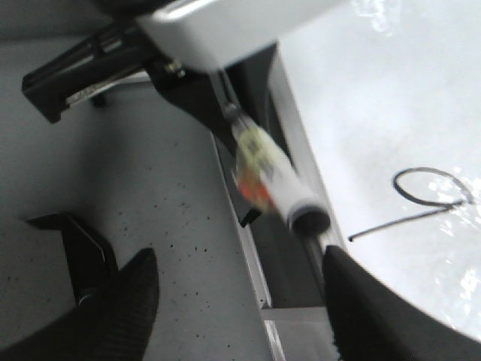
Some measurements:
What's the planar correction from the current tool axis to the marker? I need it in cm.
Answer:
Correction is 1.3 cm to the right and 1.6 cm up.
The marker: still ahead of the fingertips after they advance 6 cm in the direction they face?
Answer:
no
